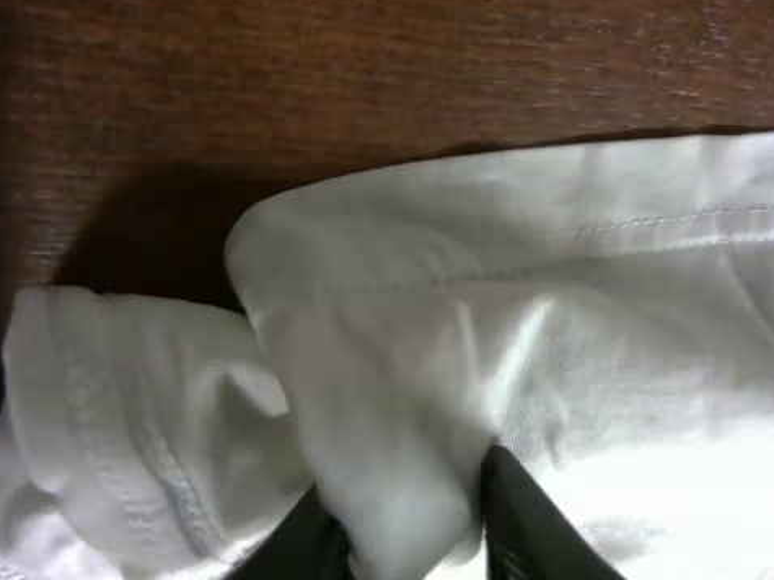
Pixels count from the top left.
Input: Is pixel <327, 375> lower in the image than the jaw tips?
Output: No.
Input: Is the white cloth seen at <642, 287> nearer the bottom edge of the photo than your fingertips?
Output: No.
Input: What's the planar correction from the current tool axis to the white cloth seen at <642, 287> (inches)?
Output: 1.7 inches to the right; 1.0 inches up.
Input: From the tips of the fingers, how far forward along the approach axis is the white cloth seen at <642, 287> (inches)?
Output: 0.9 inches.
